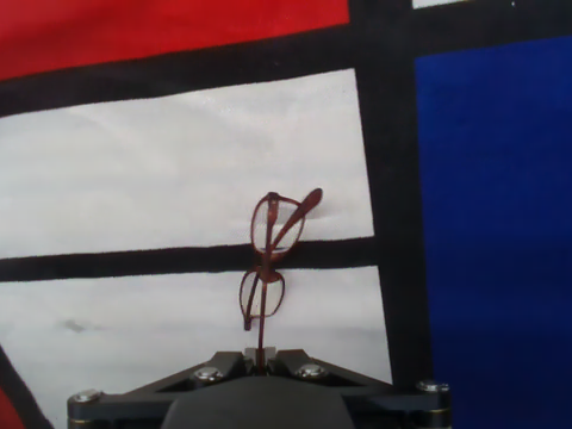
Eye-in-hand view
Prompt: How far from the spot at (300, 88) is the leg at pixel (261, 334) in mm?
Response: about 174mm

Prompt: At what distance from the camera does the leg at pixel (261, 334) appear in mm?
Response: about 358mm

Prompt: which of the spot at (144, 361) and the spot at (300, 88) does the camera see from farther away
Response: the spot at (144, 361)

Prompt: Could you tell me how far apart the spot at (38, 130) and the spot at (483, 279) really are in mm?
Response: about 261mm

Prompt: What distance is the spot at (284, 210) from the camera at in mm?
Response: about 300mm

Prompt: Could you estimate how far the spot at (188, 157) is from the camera in mm?
Response: about 290mm

